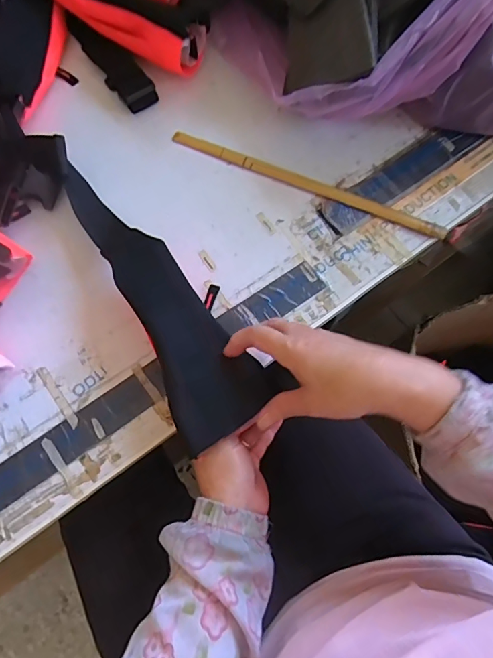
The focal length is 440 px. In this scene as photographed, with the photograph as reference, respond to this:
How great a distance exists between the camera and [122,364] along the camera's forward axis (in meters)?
0.455

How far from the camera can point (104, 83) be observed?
55.2 centimetres

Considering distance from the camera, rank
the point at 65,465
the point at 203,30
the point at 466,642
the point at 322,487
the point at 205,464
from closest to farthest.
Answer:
1. the point at 466,642
2. the point at 205,464
3. the point at 65,465
4. the point at 322,487
5. the point at 203,30

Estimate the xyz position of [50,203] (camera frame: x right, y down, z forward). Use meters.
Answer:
(-0.223, -0.143, 0.500)

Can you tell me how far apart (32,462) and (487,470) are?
1.281 ft

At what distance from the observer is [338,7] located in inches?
17.80

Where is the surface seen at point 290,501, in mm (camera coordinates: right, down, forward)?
(48, 190, 483)

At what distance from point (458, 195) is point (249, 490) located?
0.410 metres

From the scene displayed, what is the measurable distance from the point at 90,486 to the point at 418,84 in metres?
0.525

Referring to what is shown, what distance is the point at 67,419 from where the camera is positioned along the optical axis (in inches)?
17.12

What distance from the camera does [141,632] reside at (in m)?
0.325

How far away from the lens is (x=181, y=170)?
20.33 inches

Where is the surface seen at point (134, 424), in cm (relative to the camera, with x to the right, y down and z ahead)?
(-11.2, 9.5, 43.7)

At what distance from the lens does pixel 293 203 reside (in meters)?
0.514

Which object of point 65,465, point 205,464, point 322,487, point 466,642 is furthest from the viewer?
point 322,487

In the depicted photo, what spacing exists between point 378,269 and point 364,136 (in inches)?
7.07

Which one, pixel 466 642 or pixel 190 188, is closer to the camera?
pixel 466 642

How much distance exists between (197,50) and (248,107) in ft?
0.301

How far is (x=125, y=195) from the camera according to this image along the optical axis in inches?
19.83

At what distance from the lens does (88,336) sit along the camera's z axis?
465 mm

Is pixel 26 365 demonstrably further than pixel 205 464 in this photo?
Yes

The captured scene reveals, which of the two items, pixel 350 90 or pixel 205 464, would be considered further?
pixel 350 90

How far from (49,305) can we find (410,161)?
0.451m
